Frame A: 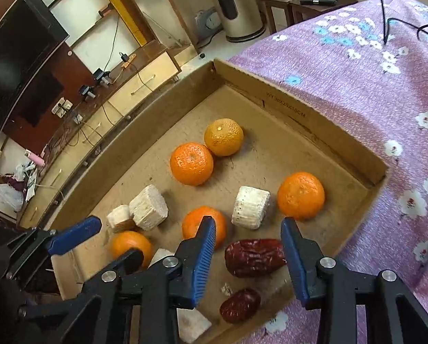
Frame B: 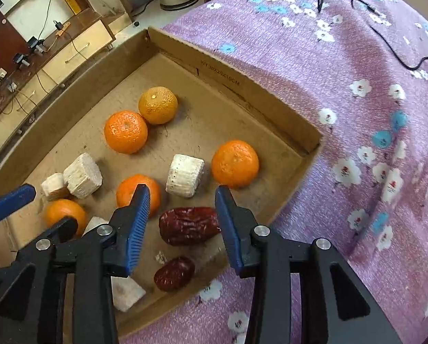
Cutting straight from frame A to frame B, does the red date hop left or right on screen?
Left
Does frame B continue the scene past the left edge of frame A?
No
